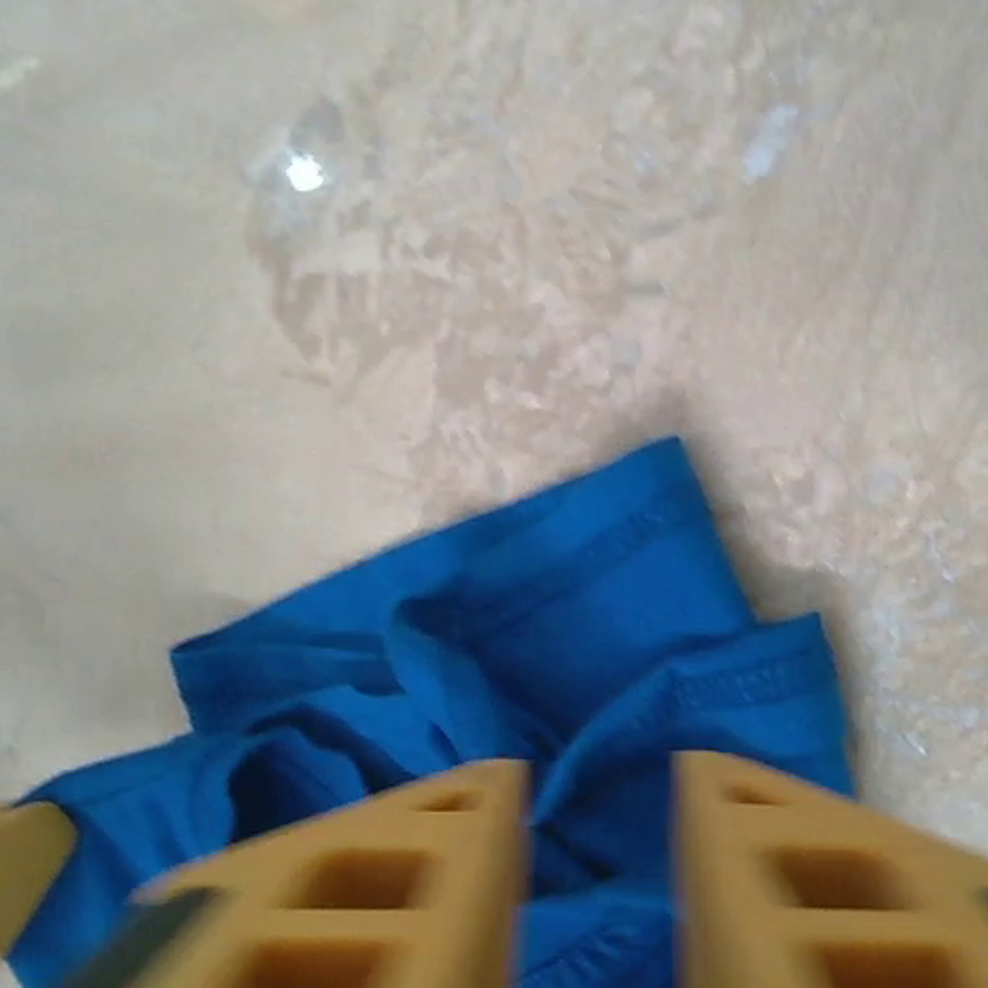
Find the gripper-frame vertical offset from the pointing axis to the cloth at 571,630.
down by 1.5 in

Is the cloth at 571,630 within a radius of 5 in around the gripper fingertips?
yes

